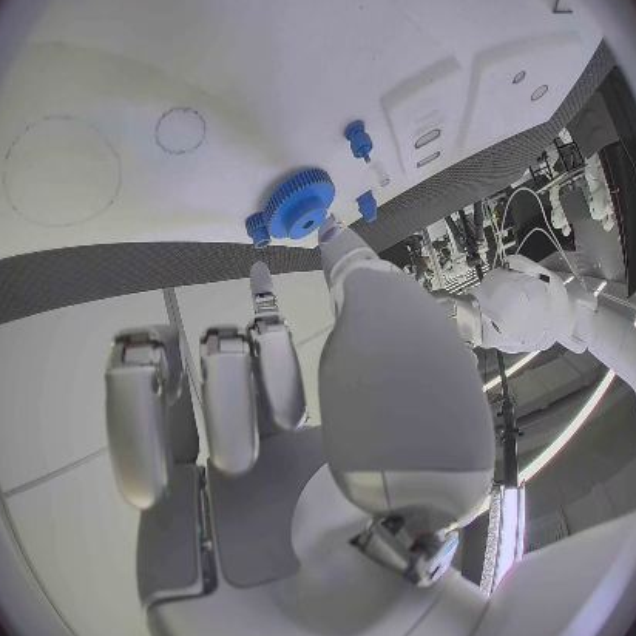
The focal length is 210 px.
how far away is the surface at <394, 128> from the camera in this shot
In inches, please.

About 4.5 in.

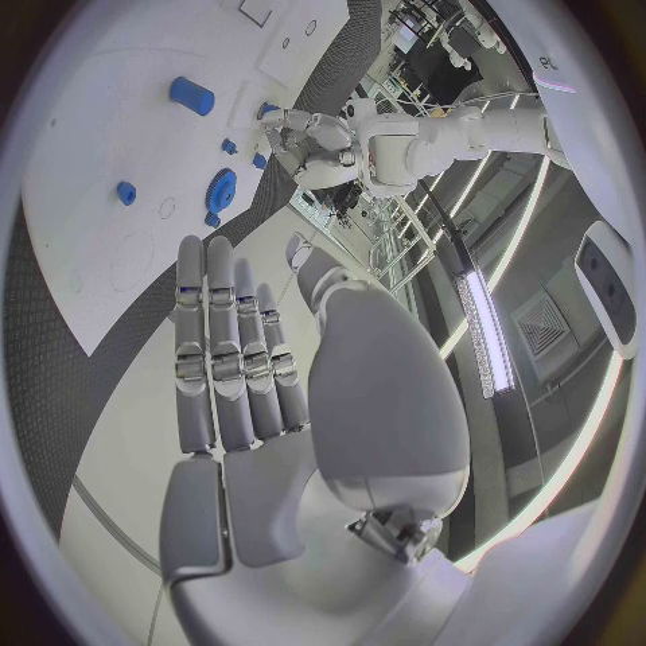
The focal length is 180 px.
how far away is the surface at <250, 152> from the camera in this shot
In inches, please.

About 9.9 in.

